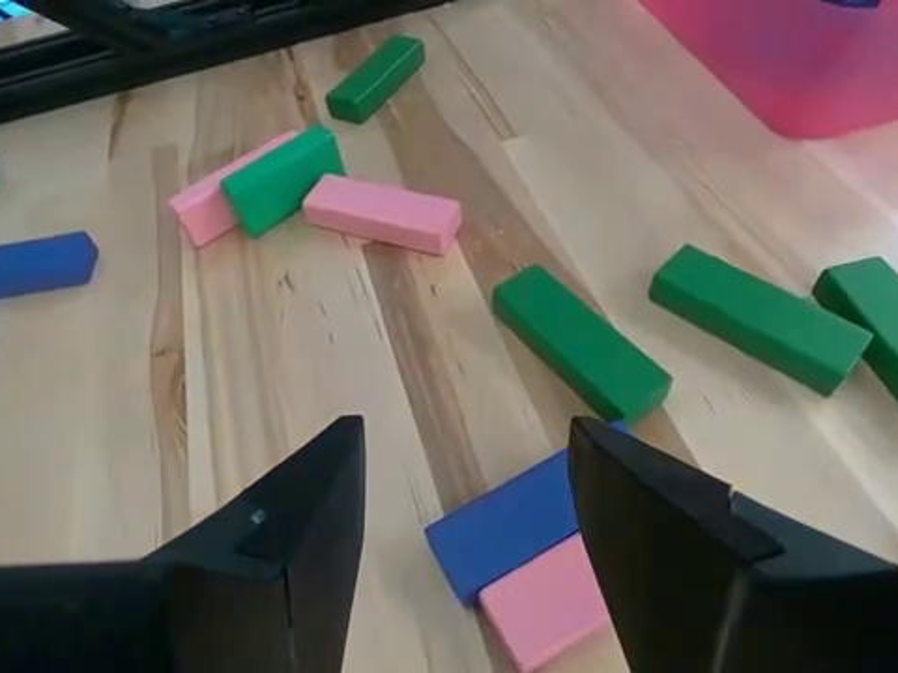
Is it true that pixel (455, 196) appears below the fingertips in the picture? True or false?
false
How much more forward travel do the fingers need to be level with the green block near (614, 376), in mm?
101 mm
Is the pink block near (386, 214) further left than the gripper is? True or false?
true
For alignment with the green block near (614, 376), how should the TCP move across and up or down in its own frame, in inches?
2.2 in right and 1.3 in down
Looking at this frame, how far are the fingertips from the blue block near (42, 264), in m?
0.276 m
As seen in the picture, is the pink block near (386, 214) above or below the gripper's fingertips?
above
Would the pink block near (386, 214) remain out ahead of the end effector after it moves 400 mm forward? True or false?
false
